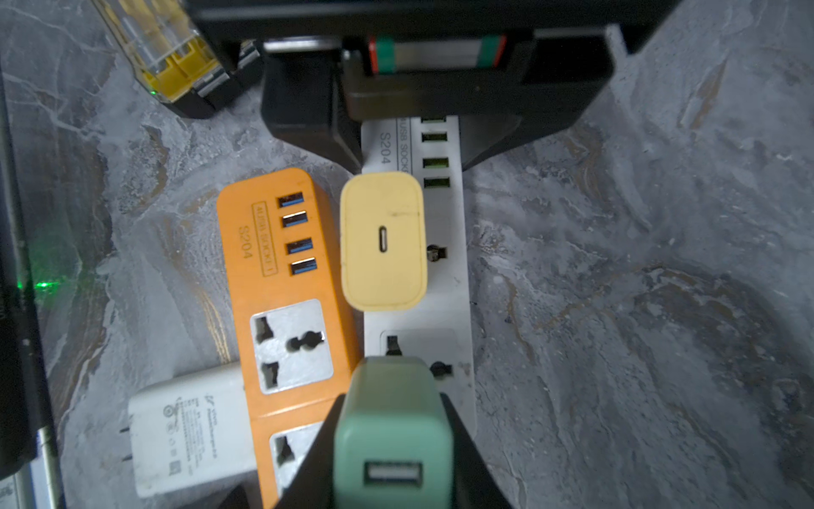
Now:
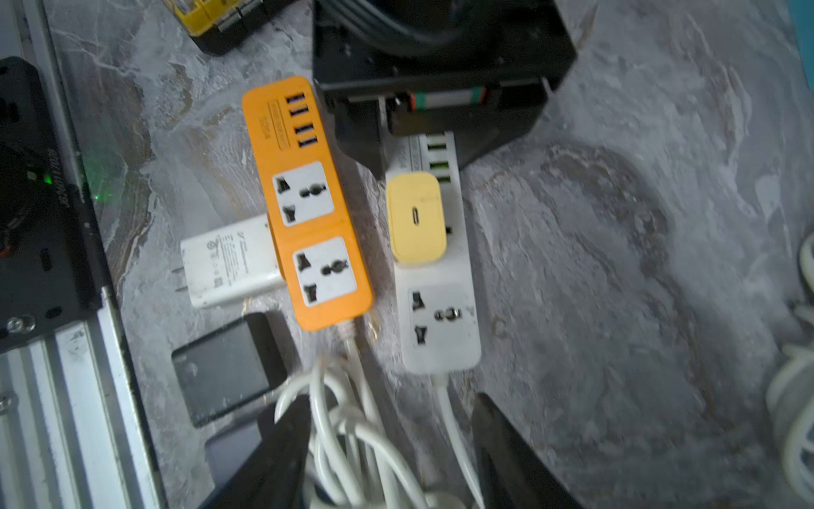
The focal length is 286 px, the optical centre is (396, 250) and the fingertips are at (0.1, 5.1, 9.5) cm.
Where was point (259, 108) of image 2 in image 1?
[239, 213]
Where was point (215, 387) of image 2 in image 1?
out of view
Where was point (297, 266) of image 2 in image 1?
[276, 456]
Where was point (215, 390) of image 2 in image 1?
out of view
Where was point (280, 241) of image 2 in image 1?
[255, 416]
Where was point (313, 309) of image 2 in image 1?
out of view
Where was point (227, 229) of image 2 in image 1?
[192, 387]
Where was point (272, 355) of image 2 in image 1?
out of view
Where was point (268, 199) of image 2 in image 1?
[243, 351]
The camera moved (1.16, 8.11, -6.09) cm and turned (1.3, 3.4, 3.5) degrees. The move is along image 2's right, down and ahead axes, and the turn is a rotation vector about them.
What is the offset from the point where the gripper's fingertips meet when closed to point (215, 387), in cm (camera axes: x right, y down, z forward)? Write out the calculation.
Match in image 1: out of view, so can't triangulate
Estimated depth ≈ 17.2 cm
Right of the camera ≈ -10.9 cm
Down from the camera ≈ 7.7 cm
From the fingertips = (right, down, depth) − fingertips = (-10.9, 7.7, 17.2) − (0.1, 5.1, 9.5) = (-11.0, 2.6, 7.7) cm
Would the fingertips close on that exact spot? no
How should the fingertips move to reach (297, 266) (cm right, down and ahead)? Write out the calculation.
Match in image 1: (276, 456)
Lens distortion: small
With the camera's turn undone = (276, 456) rotated by (-1.3, -3.4, -3.5) degrees = (267, 479)
Shift in y = 479 − 266 = 213 px
Pixels from centre = 479 − 250 = 229 px
Depth = (focal length × move down − pixels from centre × move ahead) ÷ shift = (286 × 8.11 − 229 × (-6.09)) ÷ 213 = (2319.46 − (-1394.61)) ÷ 213 = 3714.07 ÷ 213 = 17.4 cm
Right of the camera = (x − centre x) × depth ÷ focal length = (297 − 396) × 17.4 ÷ 286 = -6.0 cm
Down from the camera = (y − centre y) × depth ÷ focal length = (266 − 250) × 17.4 ÷ 286 = 1.0 cm
From the fingertips = (right, down, depth) − fingertips = (-6.0, 1.0, 17.4) − (0.1, 5.1, 9.5) = (-6.1, -4.1, 7.9) cm
Would the fingertips close on that exact spot? no
